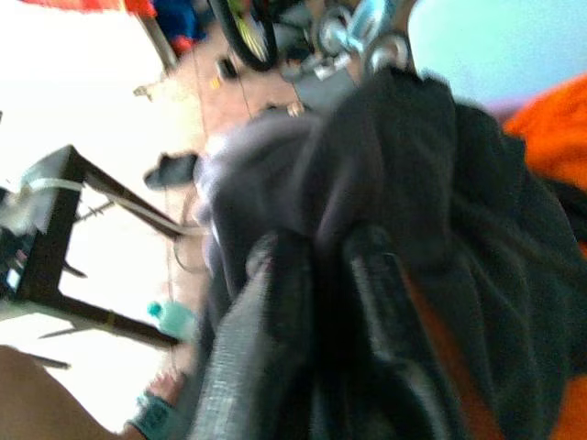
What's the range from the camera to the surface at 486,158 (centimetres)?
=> 14.9cm.
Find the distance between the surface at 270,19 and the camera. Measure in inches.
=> 48.4in.
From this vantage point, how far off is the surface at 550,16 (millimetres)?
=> 219mm.
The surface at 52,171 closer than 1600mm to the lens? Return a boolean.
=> True
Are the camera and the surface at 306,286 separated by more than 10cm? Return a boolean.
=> False
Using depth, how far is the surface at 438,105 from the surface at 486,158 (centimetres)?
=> 3.1cm.
